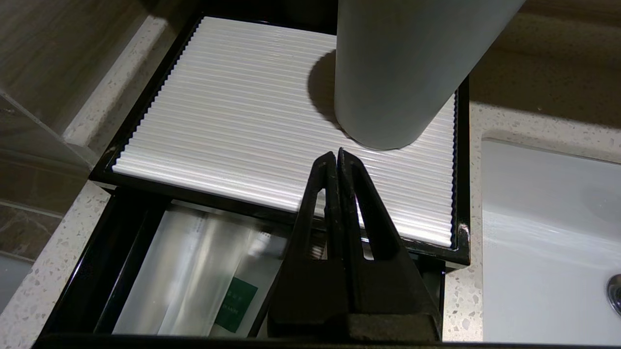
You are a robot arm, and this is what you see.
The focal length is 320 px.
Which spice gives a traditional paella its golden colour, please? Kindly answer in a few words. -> Saffron
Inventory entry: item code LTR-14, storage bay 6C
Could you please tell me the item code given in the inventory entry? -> LTR-14
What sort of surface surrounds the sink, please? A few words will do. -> A pale speckled countertop
What's farther from the viewpoint: the white ribbed panel at [252, 111] or the grey cup at [393, 73]? -> white ribbed panel
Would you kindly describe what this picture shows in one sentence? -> A black gripper points towards a grey cylindrical object standing on a white ribbed panel with a black frame, with an open compartment below it and a white sink to the right.
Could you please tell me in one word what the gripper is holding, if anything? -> Nothing
